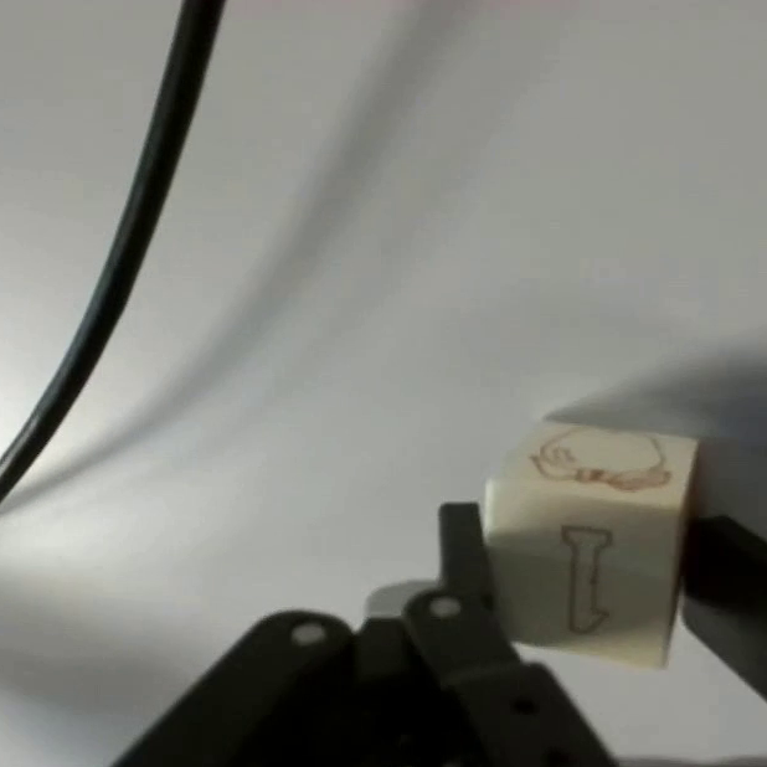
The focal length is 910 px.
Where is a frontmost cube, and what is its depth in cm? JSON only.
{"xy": [588, 564], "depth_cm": 14.3}
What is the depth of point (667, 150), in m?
0.148
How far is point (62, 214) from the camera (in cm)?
19.2
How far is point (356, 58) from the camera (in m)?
0.159
